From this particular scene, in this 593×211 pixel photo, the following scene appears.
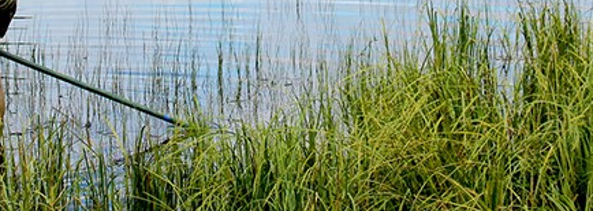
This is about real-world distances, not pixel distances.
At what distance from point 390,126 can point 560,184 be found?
806mm

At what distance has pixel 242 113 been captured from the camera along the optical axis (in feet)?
33.9

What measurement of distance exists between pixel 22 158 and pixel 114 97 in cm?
201

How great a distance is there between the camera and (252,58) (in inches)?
500

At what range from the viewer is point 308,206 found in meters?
5.96

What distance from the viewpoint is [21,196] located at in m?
6.61

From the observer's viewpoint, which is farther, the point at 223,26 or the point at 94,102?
the point at 223,26

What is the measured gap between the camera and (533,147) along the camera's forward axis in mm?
6855

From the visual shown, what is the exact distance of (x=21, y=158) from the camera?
6.63 meters

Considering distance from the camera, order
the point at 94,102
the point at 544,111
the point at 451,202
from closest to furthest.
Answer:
1. the point at 451,202
2. the point at 544,111
3. the point at 94,102

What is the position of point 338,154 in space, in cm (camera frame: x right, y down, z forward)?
(18, 22, 646)

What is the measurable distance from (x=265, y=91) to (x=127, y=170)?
4813mm

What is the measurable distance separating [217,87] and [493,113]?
4.33 meters

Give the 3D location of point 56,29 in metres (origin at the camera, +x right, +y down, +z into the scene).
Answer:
(-2.52, -0.80, 15.09)

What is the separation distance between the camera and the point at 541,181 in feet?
20.6

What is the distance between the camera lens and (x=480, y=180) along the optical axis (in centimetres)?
634

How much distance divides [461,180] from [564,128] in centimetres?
60

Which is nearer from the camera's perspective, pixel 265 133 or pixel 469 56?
pixel 265 133

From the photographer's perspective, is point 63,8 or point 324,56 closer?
point 324,56

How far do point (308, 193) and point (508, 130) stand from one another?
1.62 m

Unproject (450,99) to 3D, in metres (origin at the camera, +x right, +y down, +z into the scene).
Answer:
(0.76, -0.03, 7.17)

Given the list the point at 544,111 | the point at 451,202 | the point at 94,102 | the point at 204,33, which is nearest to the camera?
the point at 451,202

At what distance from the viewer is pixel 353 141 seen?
6.90m
